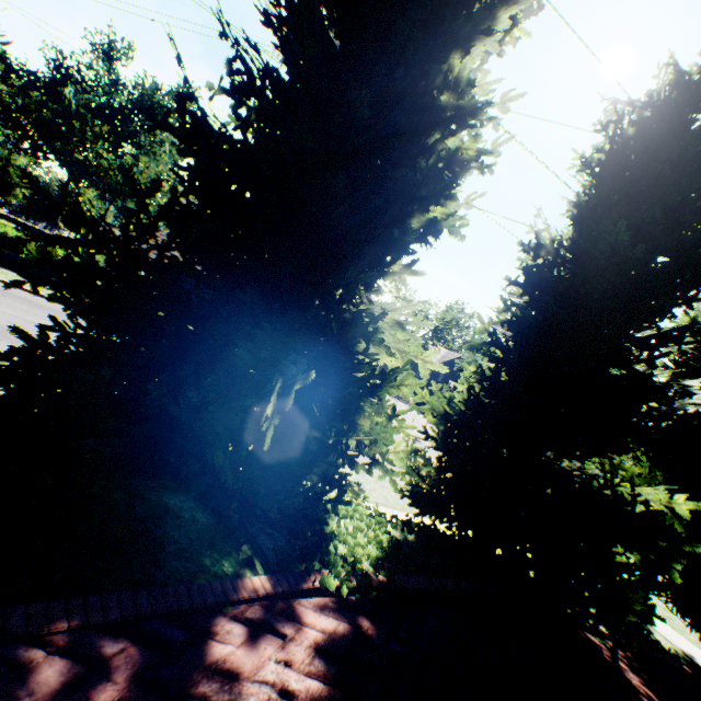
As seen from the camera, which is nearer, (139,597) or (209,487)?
(139,597)

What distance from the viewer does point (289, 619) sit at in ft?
8.59

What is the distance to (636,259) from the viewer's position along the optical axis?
604 centimetres

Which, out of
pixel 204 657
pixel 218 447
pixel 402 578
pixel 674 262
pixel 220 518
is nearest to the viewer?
pixel 204 657

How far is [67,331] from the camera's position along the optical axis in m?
4.04

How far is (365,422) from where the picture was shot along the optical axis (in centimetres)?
331

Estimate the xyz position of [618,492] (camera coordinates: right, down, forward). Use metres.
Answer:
(4.86, 2.58, 6.37)

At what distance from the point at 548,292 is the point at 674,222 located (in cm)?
198

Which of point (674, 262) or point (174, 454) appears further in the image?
point (674, 262)

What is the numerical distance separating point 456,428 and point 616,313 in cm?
343

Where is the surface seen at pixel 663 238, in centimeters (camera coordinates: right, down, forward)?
(539, -194, 605)

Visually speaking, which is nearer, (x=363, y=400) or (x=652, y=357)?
(x=363, y=400)

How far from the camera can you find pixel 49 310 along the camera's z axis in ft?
44.5

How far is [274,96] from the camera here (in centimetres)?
367

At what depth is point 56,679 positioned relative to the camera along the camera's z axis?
1580mm

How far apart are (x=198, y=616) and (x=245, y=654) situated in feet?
1.25

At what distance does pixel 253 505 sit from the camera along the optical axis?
354 cm

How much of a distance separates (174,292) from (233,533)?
2232 mm

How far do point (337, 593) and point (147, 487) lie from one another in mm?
1945

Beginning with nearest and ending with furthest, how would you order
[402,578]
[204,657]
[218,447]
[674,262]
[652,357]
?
[204,657] → [218,447] → [402,578] → [652,357] → [674,262]

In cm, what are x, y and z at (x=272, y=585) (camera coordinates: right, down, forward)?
(-62, 185, 277)

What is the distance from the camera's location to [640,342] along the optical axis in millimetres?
5855

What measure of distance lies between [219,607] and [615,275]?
7.11 meters
